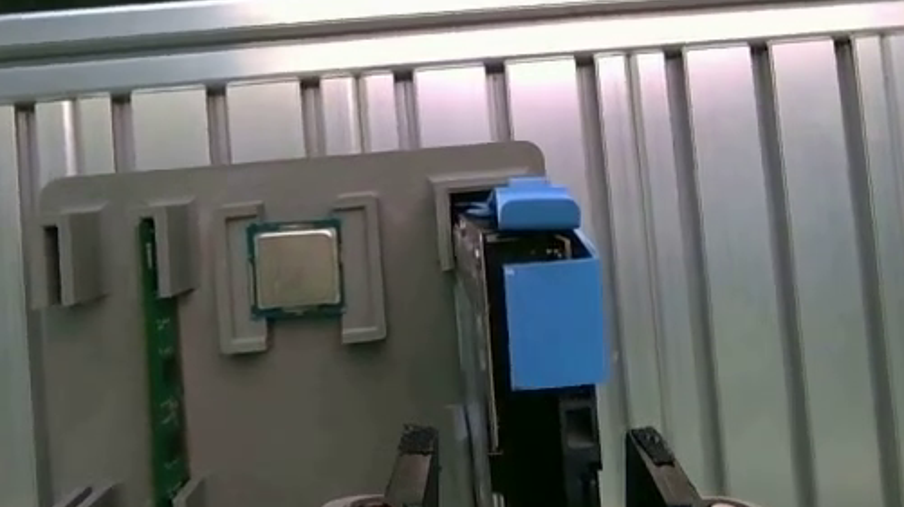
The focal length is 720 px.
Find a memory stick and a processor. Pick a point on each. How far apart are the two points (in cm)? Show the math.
Memory stick: at (165, 394), depth ≈ 27.0 cm
Processor: at (293, 269), depth ≈ 27.9 cm
Difference in the image plane ≈ 6.6 cm
Depth difference = 27.9 − 27.0 = 0.9 cm
Distance = √(difference in the image plane² + depth difference²) = √(6.6² + 0.9²) = 6.7 cm
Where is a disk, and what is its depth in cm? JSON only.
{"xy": [533, 323], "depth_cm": 14.7}
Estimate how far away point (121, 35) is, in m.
0.298
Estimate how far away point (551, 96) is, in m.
0.311
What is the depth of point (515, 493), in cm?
15.0
